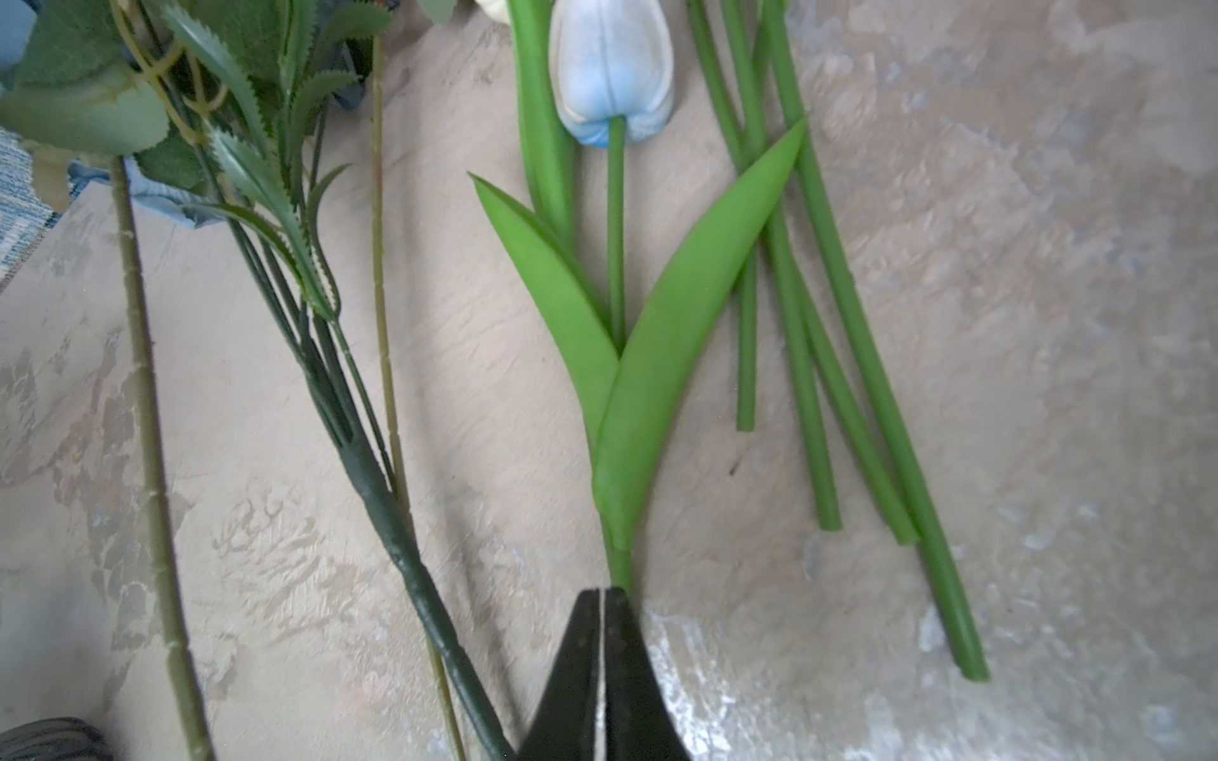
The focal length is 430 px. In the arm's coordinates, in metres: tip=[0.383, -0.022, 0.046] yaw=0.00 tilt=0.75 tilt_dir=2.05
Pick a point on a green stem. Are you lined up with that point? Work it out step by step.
Green stem: pixel (936, 553)
Spot straight below the gripper: (649, 584)
Gap right in the picture ≈ 0.069 m
Gap up in the picture ≈ 0.014 m
Picture right, in the arm's axes = (cos(yaw), sin(yaw)) = (cos(0.00), sin(0.00)) = (1.000, 0.000)
Picture up, in the arm's axes = (-sin(yaw), cos(yaw)) = (0.000, 1.000)
Move = gap right × picture right + gap up × picture up = 0.069 × (1.000, 0.000) + 0.014 × (0.000, 1.000) = (0.069, 0.014) m
Target = tip + move = (0.383, -0.022) + (0.069, 0.014) = (0.452, -0.008) m
Distance to move = √(0.069² + 0.014²) = 0.070 m
Lined up (within 0.02 m)? 0.070 ≥ 0.02, so no
